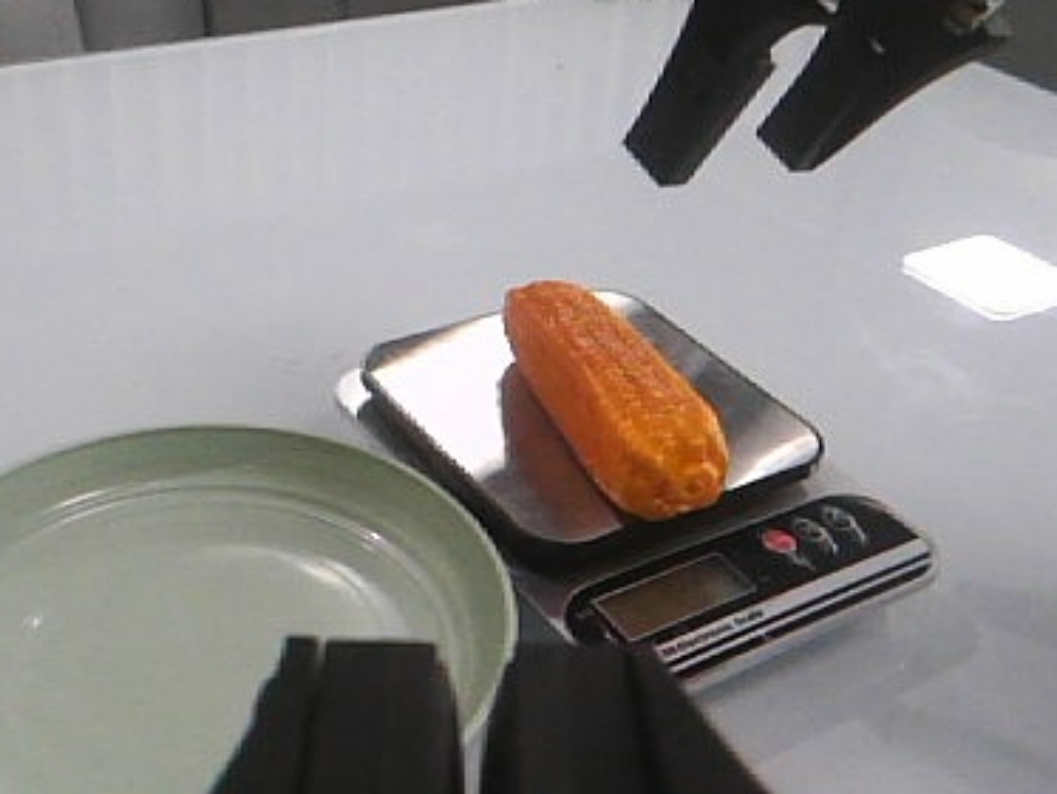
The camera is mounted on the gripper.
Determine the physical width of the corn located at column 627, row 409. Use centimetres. Close to 4 centimetres.
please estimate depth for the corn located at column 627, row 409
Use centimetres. The camera is 46 centimetres from the corn located at column 627, row 409.
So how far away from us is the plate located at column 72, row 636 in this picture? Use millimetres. Depth: 449 millimetres.
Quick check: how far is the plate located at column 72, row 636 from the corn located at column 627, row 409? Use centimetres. Somewhere around 20 centimetres.
